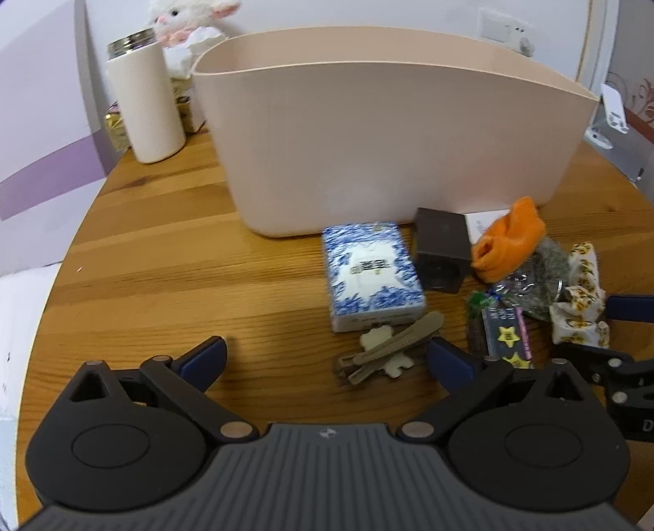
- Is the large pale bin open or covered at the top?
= Open at the top
- Let me know the depth of the blue-and-white box near x=371, y=275. I need it in centimeters. Number only.
= 15.9
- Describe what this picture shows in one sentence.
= A black gripper is in front of a wooden table that holds a large pale bin, a bottle, a soft toy and a group of small items.
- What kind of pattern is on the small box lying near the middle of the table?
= It has a blue and white pattern around a white label area.
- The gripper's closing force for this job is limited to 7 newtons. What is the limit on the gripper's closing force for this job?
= 7 newtons
- Is the white flask near x=147, y=104 farther from the camera than the tall beige bin near x=390, y=136? True or false?
= true
